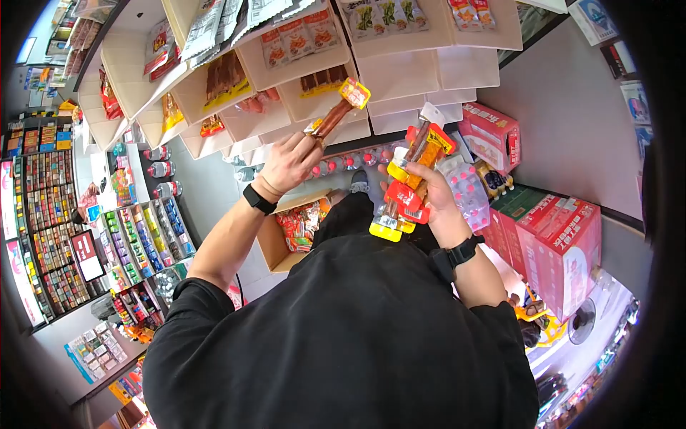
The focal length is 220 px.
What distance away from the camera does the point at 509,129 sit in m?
0.632

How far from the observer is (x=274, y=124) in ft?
2.218

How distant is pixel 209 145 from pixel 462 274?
0.869 metres

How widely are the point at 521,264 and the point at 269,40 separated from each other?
1.454 m

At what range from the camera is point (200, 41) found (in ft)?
0.673

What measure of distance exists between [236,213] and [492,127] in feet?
3.205

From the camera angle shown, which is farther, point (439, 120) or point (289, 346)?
point (439, 120)

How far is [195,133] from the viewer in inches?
27.96

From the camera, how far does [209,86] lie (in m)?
0.504

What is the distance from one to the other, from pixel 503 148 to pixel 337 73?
2.393 ft

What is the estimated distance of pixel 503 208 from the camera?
80.9cm

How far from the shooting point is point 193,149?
725 mm

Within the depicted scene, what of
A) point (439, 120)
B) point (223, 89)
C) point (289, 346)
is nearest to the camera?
point (289, 346)

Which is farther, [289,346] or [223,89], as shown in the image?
[223,89]

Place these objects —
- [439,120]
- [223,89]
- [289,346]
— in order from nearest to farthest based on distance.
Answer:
[289,346]
[439,120]
[223,89]

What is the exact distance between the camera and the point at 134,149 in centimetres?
135.0

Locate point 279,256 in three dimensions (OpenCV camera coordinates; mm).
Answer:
(-308, 419, 1435)

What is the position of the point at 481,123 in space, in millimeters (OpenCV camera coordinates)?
(701, -319, 755)

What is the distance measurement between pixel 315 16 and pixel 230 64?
0.846 ft

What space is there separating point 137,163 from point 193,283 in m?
1.798

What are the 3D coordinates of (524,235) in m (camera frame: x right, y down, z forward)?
(0.855, 0.172, 0.629)

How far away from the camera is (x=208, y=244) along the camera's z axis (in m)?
0.352
